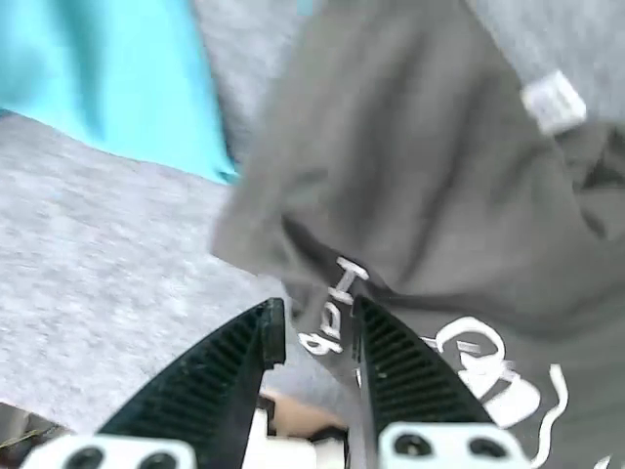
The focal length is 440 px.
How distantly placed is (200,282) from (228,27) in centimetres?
11.1

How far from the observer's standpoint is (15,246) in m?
0.194

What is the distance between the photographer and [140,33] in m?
0.141

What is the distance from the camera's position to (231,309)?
215 millimetres

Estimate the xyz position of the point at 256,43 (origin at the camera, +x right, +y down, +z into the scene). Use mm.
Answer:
(-15, -61, 145)

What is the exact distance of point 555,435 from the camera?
23.4 cm

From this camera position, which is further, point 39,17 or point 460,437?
point 39,17

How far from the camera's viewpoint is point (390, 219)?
0.157 metres

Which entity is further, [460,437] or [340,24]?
[340,24]

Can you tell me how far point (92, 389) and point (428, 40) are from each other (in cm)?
24.1

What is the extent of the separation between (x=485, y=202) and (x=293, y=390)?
15.3 centimetres

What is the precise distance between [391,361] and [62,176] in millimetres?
144

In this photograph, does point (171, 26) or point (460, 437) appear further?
point (171, 26)

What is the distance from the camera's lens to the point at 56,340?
8.93 inches

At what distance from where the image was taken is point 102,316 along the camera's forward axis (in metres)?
0.217

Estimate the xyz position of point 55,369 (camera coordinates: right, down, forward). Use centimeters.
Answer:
(-13.3, 7.4, 23.9)

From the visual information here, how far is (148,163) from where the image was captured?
0.171 meters
